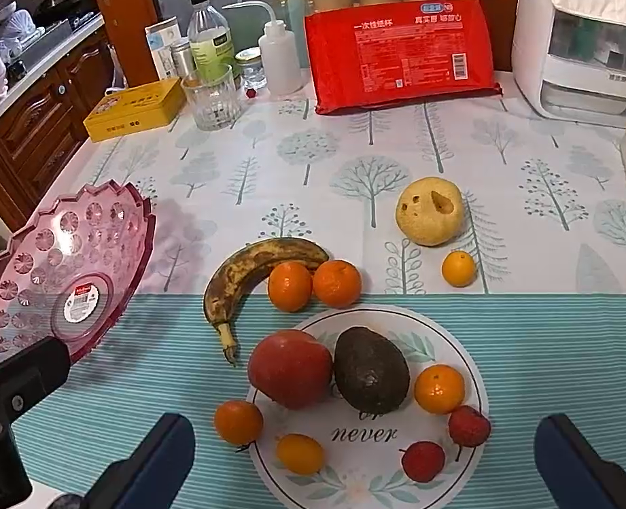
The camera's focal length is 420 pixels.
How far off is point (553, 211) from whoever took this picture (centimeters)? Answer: About 43.1 cm
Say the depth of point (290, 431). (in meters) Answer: About 0.321 m
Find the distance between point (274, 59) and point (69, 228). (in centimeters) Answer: About 40.8 cm
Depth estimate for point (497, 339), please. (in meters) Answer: About 0.343 m
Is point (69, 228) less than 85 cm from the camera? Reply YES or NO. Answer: YES
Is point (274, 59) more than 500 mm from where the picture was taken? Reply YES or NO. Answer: YES
